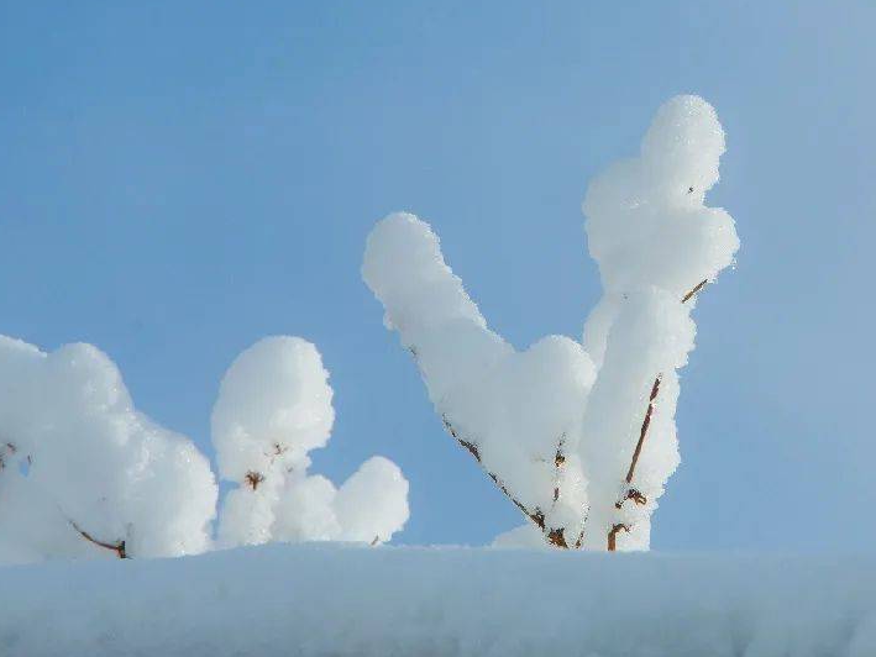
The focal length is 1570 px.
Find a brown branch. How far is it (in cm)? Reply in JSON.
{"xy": [643, 437], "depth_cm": 81.6}
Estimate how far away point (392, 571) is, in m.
0.521
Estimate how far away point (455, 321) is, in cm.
91.9
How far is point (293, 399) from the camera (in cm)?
92.1
